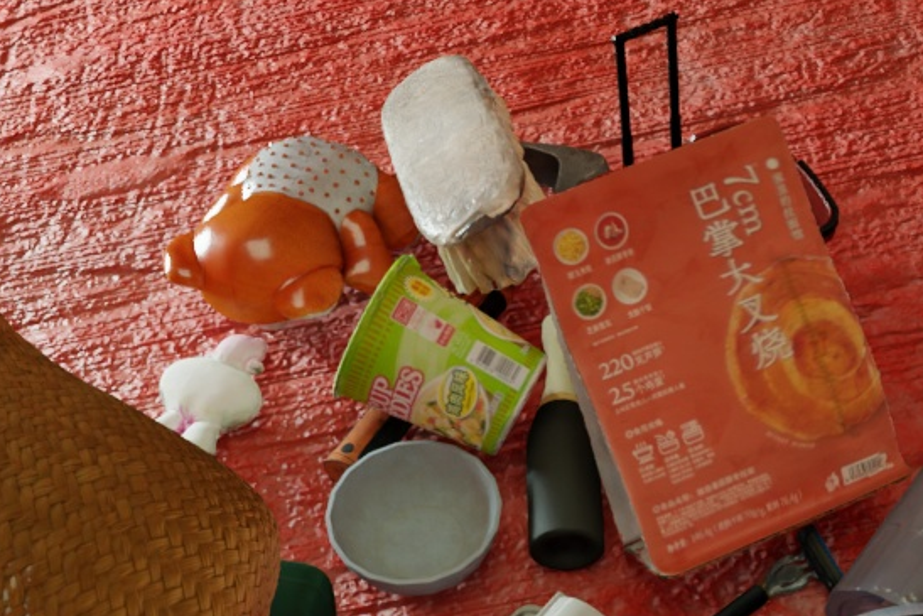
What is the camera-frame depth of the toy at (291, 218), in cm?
107.2
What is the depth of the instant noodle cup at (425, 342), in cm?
94.9
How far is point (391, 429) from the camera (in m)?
1.031
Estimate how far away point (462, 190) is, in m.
1.011
